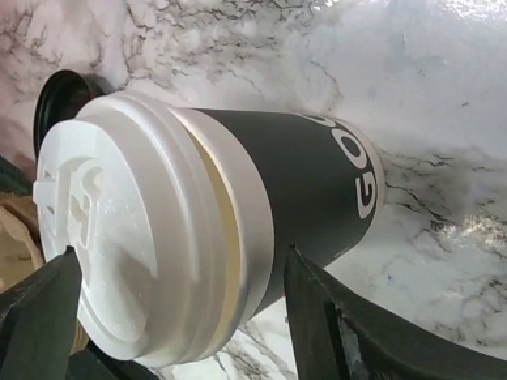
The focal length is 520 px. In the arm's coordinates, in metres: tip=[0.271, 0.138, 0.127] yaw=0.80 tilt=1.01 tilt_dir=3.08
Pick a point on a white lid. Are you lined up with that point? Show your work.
White lid: at (124, 195)
Spot straight below the gripper: (181, 265)
Error right in the image: about -0.003 m
Error up in the image: about 0.022 m
Image right, in the arm's axes = (cos(yaw), sin(yaw)) = (cos(0.80), sin(0.80)) = (0.697, 0.717)
Image up, in the arm's axes = (-sin(yaw), cos(yaw)) = (-0.717, 0.697)
Move = error right * image right + error up * image up = -0.003 * (0.697, 0.717) + 0.022 * (-0.717, 0.697) = (-0.018, 0.013) m
New position = tip + move = (0.271, 0.138) + (-0.018, 0.013) = (0.253, 0.151) m
Length of the move = sqrt((-0.018)^2 + 0.013^2) = 0.022 m
Lined up (within 0.02 m)? 0.022 >= 0.02, so no
